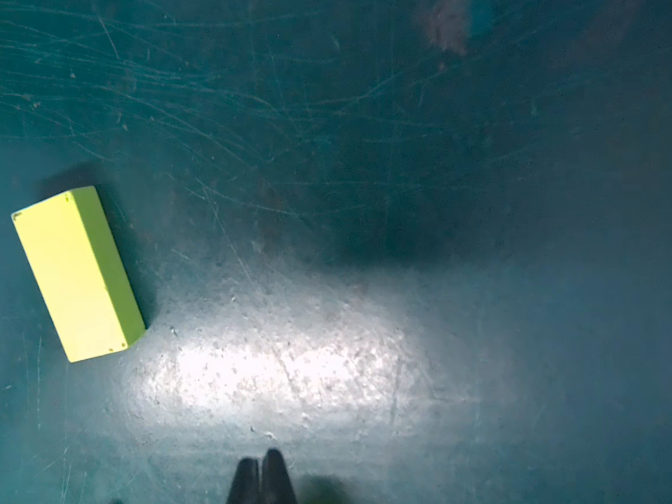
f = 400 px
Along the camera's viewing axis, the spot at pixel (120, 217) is 14cm out.
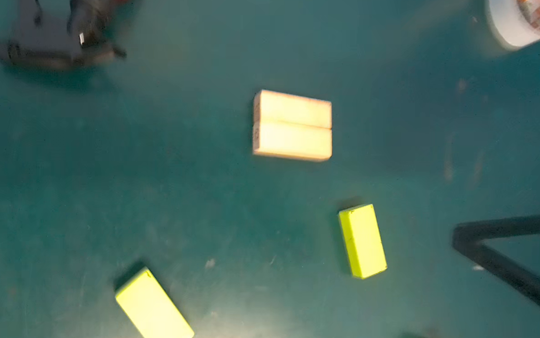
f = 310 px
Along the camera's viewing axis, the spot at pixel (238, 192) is 27cm out.
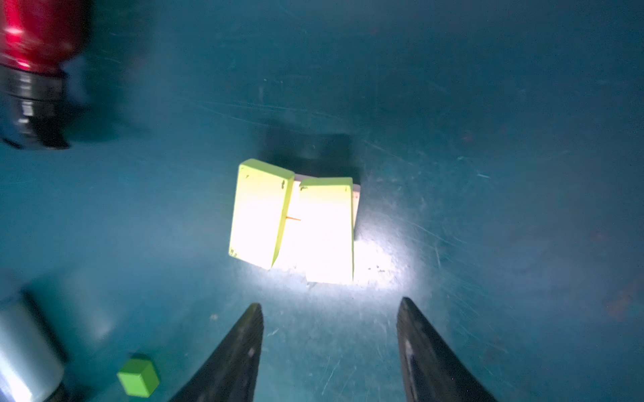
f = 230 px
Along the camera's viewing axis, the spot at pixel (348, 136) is 14cm out.
